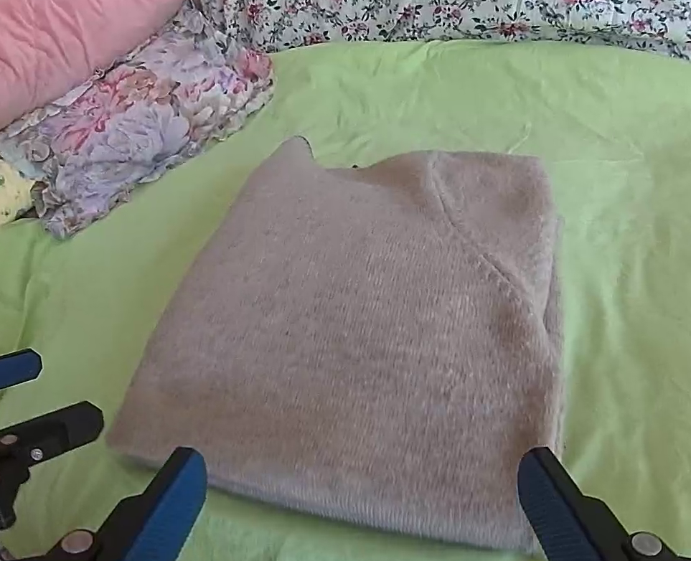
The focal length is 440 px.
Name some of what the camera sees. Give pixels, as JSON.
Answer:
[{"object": "pink duvet", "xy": [7, 46]}]

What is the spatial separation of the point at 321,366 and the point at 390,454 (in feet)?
0.171

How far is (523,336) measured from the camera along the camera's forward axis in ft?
0.586

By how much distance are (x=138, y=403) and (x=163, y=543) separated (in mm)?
159

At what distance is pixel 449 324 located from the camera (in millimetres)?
192

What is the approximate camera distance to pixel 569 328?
0.244 meters

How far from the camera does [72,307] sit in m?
0.389

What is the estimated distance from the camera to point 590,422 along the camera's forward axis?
0.189 meters

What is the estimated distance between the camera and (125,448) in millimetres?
206

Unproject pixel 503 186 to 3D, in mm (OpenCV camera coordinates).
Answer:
(101, -63, 271)

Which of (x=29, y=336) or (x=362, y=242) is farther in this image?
(x=29, y=336)

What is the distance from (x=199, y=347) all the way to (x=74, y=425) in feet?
0.262

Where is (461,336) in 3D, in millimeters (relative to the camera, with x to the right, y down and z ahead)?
(51, 24, 188)

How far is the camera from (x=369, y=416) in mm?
180

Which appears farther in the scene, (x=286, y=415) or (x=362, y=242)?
(x=362, y=242)

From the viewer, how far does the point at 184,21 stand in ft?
2.283

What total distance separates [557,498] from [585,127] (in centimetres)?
46.4

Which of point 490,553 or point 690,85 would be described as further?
point 690,85
